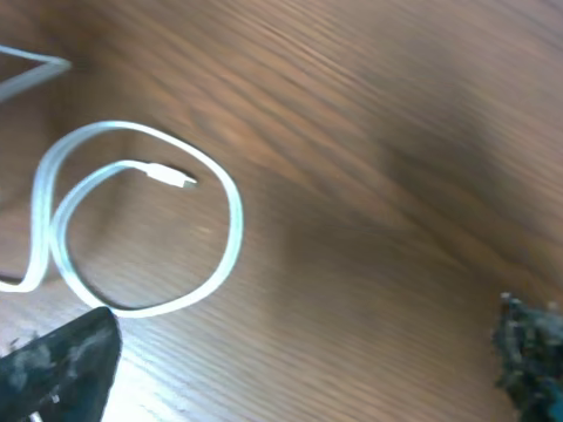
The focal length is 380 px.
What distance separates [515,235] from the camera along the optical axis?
25.0 centimetres

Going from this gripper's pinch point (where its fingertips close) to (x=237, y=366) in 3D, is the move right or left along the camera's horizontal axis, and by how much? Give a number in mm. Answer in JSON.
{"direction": "left", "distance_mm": 29}

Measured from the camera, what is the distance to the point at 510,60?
281mm

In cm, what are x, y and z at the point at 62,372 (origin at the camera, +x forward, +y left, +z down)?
(7.7, 4.3, 3.2)

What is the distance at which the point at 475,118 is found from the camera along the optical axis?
267 millimetres

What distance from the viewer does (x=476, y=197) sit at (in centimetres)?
25.3

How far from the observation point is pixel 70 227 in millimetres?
226

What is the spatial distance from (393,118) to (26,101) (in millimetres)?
236

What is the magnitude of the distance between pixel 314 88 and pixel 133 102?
119 mm

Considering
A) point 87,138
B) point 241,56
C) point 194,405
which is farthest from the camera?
point 241,56

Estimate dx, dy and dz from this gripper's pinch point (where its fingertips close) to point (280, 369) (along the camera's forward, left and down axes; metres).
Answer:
(0.123, 0.004, 0.057)

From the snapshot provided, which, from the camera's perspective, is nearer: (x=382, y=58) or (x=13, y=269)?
(x=13, y=269)

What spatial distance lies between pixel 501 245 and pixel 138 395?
9.46 inches

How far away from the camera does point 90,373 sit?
86 mm

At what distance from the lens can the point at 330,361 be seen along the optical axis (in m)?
0.222

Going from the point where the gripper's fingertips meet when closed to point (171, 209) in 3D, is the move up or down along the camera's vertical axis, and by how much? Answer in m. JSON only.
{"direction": "up", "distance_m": 0.036}

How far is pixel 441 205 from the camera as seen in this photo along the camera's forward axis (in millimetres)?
250

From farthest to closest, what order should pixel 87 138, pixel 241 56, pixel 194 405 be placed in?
pixel 241 56, pixel 87 138, pixel 194 405

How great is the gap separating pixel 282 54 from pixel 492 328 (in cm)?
22.9

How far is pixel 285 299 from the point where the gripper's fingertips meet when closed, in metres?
0.134

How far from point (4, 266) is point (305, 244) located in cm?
17.1

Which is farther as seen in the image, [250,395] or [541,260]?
[541,260]

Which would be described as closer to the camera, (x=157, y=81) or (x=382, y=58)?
(x=157, y=81)

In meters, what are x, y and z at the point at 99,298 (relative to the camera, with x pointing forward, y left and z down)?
(0.218, 0.102, 0.049)

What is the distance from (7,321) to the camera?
21.2 cm

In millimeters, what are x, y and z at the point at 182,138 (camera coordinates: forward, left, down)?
(243, 62, -46)

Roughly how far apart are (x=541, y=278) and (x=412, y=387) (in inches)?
4.53
